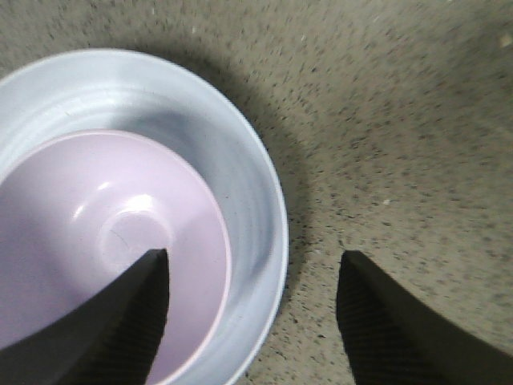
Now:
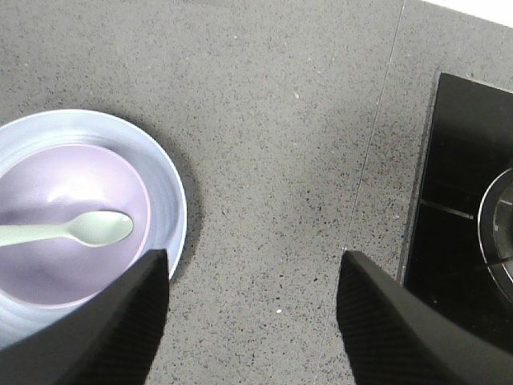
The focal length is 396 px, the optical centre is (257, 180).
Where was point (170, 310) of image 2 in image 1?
[249, 378]
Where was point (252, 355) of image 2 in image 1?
out of view
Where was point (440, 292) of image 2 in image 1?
out of view
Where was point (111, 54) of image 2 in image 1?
out of view
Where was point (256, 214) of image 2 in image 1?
[394, 252]
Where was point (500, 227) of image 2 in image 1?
out of view
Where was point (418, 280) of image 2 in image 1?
out of view
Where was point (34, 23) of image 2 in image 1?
out of view
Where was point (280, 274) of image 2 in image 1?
hidden
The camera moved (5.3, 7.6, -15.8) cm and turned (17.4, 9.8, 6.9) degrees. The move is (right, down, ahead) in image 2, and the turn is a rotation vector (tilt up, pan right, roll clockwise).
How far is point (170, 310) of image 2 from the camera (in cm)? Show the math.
Match in image 1: (249, 378)
Lens distortion: small
Without the rotation = (249, 378) rotated by (-17.4, -9.8, -6.9) degrees = (208, 571)
Disparity in y = 571 − 310 = 261 px
Pixels from centre = 571 − 180 = 391 px
Depth = (focal length × move down − pixels from centre × move ahead) ÷ disparity = (396 × 7.6 − 391 × (-15.8)) ÷ 261 = (3009.6 − (-6177.8)) ÷ 261 = 9187.4 ÷ 261 = 35.2 cm
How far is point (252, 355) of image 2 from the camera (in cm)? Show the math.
Match in image 1: out of view, so can't triangulate
Depth by eye ≈ 34.3 cm
